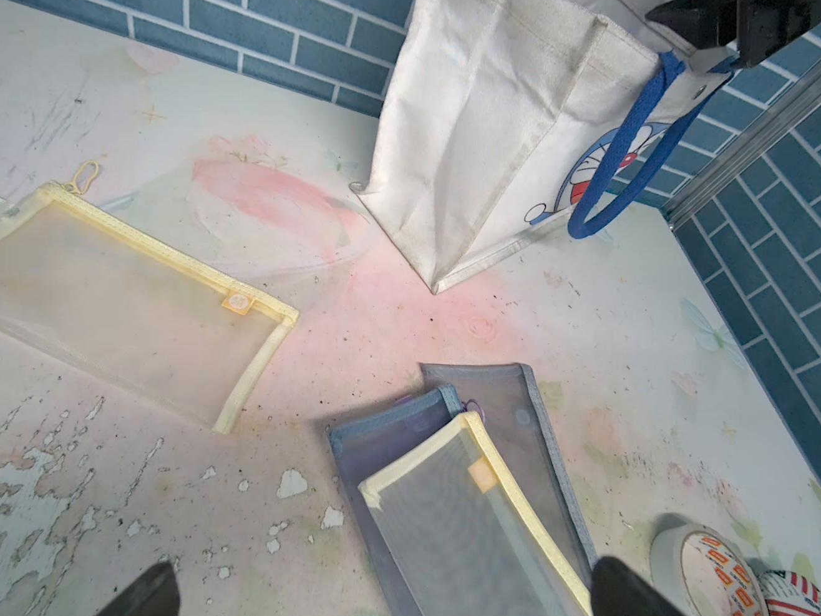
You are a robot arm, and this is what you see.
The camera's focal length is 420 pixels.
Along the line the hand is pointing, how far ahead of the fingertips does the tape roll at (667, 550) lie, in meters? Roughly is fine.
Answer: Roughly 0.17 meters ahead of the tips.
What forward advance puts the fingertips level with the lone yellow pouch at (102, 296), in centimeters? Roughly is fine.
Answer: Approximately 22 centimeters.
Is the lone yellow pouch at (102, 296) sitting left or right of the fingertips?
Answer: Left, I think.
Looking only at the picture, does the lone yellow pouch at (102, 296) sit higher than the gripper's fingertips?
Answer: Yes.
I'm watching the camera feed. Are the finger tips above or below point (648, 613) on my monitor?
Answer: In the picture, the finger tips are above point (648, 613).
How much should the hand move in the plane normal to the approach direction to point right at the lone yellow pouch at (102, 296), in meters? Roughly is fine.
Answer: It's 0.21 meters to the left and 0.03 meters down.
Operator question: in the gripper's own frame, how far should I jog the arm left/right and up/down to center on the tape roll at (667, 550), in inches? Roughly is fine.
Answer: Aligning the claw with the tape roll at (667, 550) in the gripper frame takes 9 inches to the right and 9 inches down.
